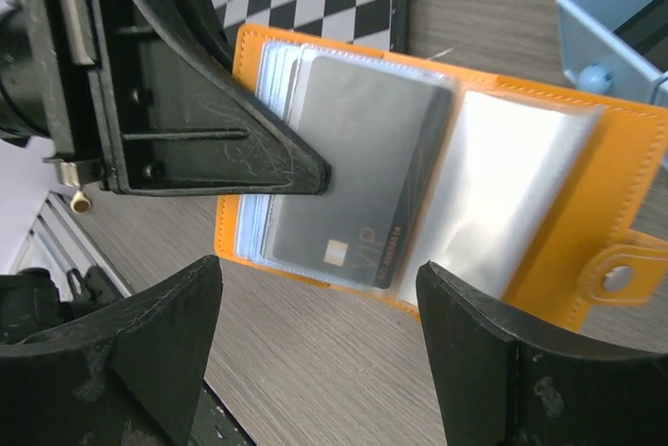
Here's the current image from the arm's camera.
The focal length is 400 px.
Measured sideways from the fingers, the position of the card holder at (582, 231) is 9 centimetres right.
